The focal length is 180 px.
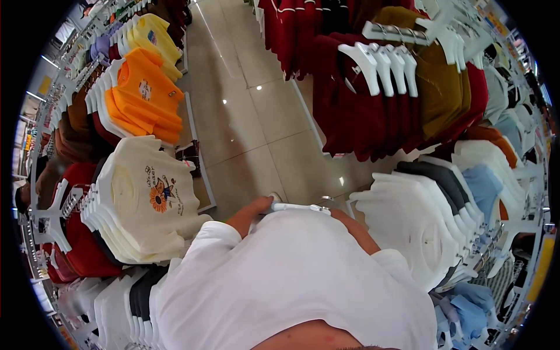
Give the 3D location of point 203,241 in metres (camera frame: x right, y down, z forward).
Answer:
(-0.188, 0.130, 0.352)

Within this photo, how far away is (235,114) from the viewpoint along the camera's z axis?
4.613ft

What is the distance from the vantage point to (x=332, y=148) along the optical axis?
31.35 inches

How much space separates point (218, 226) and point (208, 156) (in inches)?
43.44

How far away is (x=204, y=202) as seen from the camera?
1252mm

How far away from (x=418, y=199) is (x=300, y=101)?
1232 mm

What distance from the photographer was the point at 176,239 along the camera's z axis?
0.515 metres

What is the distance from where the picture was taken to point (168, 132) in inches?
30.80

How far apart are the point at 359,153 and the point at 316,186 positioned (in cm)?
85.0

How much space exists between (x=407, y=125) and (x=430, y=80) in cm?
17.2

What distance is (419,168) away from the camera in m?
0.424

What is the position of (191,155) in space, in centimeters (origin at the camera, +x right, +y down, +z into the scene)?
(-76.7, -21.3, 127.7)

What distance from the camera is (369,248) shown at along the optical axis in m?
0.424

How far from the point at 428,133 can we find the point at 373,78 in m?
0.265

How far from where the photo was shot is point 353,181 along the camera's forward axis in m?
1.349

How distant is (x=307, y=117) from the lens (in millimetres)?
1377

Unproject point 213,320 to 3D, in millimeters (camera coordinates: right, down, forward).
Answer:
(-84, 156, 144)
